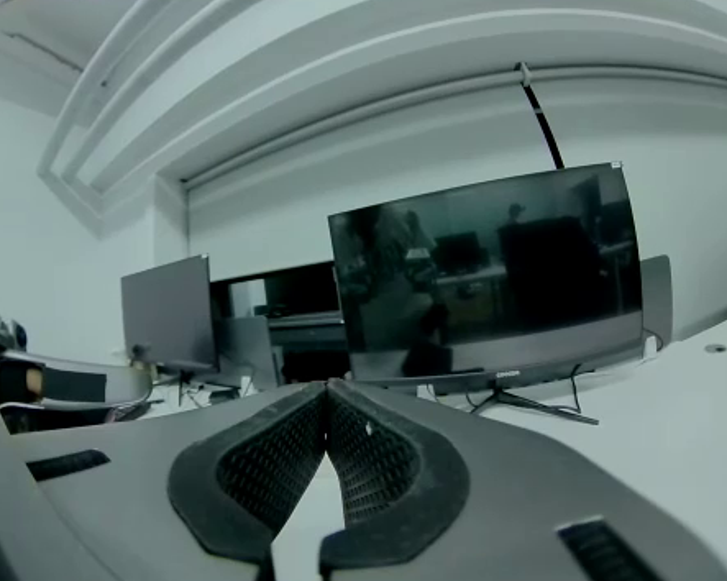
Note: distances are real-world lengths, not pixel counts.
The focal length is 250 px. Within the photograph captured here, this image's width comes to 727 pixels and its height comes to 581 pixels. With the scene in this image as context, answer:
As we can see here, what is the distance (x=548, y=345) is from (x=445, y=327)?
7.82 inches

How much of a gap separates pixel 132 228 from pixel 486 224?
5.295ft

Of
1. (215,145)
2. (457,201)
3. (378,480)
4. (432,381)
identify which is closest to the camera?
(378,480)

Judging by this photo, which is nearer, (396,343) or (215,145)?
(396,343)

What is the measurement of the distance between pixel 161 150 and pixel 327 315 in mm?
1224

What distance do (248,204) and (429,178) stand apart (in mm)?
781

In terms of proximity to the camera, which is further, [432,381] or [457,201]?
[432,381]

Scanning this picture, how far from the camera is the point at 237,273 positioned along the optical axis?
3.392 ft

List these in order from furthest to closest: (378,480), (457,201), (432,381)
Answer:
(432,381) > (457,201) > (378,480)

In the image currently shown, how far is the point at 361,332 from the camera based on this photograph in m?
0.488

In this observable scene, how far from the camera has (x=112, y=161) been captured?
0.892 m

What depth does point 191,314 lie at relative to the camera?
64.7cm

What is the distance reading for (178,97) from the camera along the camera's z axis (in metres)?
0.700

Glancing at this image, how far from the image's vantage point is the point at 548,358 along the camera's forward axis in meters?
0.410

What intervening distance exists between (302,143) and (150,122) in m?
0.808

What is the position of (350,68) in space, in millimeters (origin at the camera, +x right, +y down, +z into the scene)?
(-20, -753, 649)

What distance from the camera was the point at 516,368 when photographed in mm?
426

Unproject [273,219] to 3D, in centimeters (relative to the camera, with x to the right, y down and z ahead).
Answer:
(-38.1, -30.3, 97.2)

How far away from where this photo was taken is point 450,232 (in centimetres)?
42.9

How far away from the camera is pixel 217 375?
2.484ft

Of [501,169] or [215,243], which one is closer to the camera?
[501,169]

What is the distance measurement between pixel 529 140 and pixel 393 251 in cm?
75.6

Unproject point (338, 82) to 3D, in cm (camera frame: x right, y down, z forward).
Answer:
(-6.5, -73.3, 69.7)
